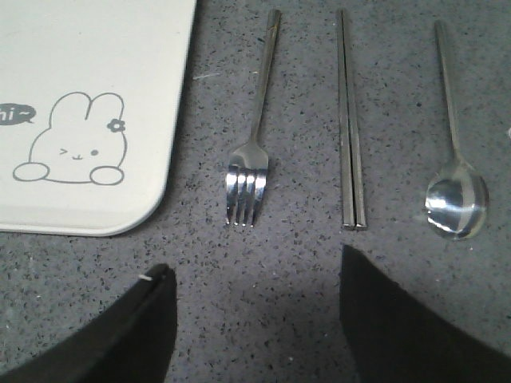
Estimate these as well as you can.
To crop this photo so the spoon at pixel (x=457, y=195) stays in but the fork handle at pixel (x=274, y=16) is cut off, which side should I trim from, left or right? left
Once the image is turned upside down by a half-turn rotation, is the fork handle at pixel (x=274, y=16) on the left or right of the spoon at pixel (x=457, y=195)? right
